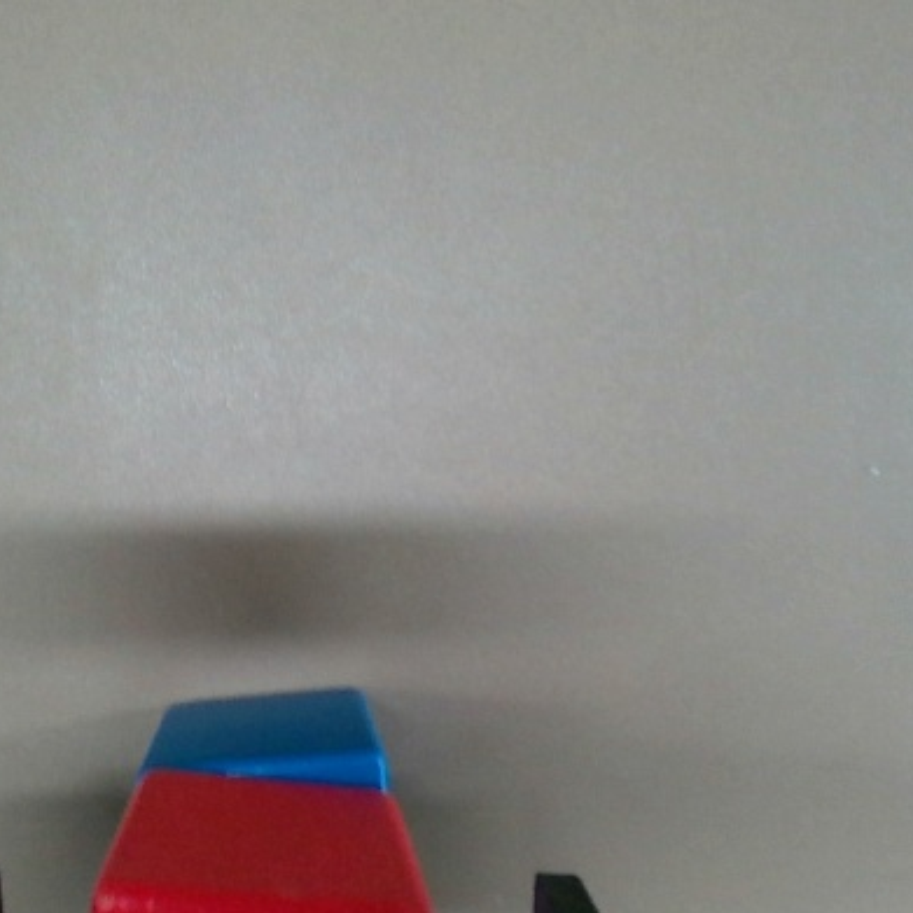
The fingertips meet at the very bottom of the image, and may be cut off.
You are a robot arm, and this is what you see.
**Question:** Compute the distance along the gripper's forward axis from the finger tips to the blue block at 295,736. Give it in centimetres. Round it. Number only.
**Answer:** 3

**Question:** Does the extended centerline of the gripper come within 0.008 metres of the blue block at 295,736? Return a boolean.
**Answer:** false

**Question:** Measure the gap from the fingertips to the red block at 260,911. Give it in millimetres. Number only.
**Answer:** 37

